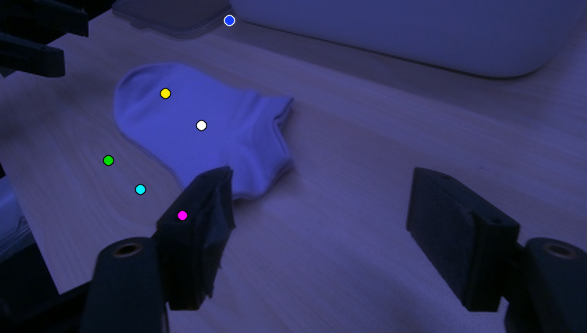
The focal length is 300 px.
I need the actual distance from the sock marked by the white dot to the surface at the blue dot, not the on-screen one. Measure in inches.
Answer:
7.2 inches
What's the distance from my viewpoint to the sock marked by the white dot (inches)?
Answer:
8.9 inches
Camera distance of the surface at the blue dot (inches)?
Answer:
13.6 inches
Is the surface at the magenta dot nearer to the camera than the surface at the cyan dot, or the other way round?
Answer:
The surface at the magenta dot
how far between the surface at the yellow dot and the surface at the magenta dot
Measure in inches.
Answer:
8.6 inches
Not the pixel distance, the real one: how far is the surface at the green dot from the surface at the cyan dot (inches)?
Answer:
2.0 inches
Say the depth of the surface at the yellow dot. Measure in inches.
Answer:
10.2 inches
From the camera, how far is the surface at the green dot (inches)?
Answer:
9.1 inches
